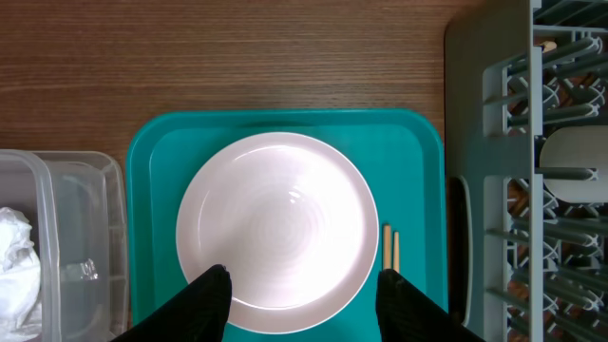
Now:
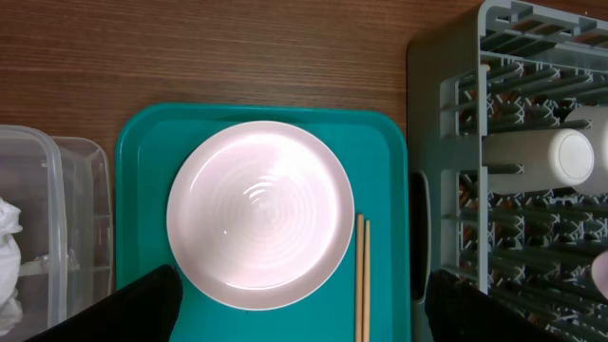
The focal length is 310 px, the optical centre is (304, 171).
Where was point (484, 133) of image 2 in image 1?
[539, 132]
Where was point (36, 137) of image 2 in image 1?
[26, 159]
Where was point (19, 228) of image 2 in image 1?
[31, 244]
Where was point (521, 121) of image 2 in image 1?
[594, 113]
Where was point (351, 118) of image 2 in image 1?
[376, 117]
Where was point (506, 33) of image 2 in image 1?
[577, 1]
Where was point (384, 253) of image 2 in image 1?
[417, 269]
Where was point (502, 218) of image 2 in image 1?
[568, 235]
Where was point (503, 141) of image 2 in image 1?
[570, 138]
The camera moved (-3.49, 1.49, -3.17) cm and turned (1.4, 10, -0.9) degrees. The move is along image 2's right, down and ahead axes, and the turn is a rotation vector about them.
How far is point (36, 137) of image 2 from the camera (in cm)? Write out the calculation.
Same point in image 1: (26, 159)
Lens distortion: small
Corrected for the turn = (26, 159) rotated by (-1.4, -10, 0.9) degrees = (-91, 159)
Shift in x = -91 - 36 = -127 px
Pixels from centre = -91 - 304 = -395 px
Depth = (focal length * move right - pixels from centre * move ahead) / shift = (310 * (-3.49) - (-395) * (-3.17)) / (-127) = (-1081.9 - 1252.15) / (-127) = -2334.05 / (-127) = 18.4 cm
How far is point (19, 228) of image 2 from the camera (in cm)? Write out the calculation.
Same point in image 1: (31, 244)
Lens distortion: small
Corrected for the turn = (31, 244) rotated by (-1.4, -10, 0.9) degrees = (-88, 262)
Shift in x = -88 - 19 = -107 px
Pixels from centre = -88 - 304 = -392 px
Depth = (focal length * move right - pixels from centre * move ahead) / shift = (310 * (-3.49) - (-392) * (-3.17)) / (-107) = (-1081.9 - 1242.64) / (-107) = -2324.54 / (-107) = 21.7 cm
